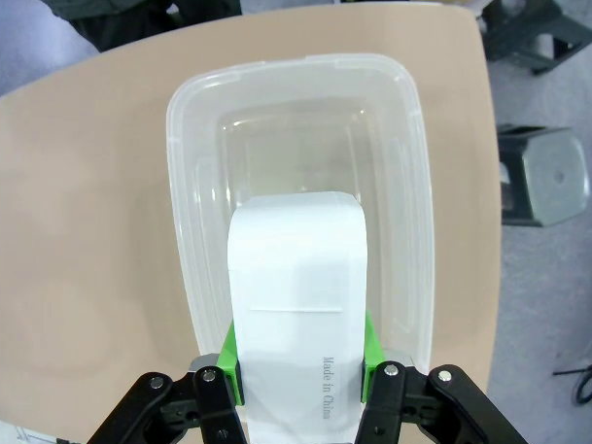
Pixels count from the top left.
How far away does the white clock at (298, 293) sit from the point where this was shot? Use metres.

It's 0.106m away.

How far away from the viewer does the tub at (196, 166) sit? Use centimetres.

Estimated at 31.8cm.

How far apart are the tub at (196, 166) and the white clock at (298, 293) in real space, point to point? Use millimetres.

Close to 242mm.

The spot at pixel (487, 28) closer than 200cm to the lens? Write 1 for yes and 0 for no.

1

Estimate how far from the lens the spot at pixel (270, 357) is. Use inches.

I'd estimate 4.4in.

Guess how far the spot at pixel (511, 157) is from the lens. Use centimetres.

Looks like 87.7cm.

